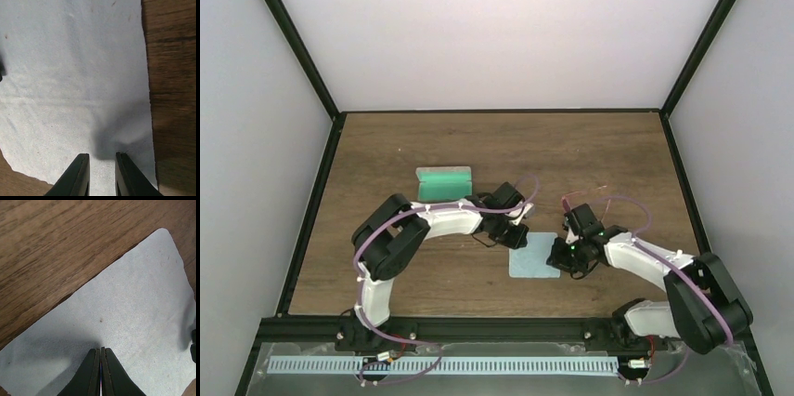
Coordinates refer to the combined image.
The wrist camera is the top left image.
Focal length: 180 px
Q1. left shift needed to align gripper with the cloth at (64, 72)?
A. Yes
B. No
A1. A

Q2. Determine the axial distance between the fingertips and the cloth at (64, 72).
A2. 16 millimeters.

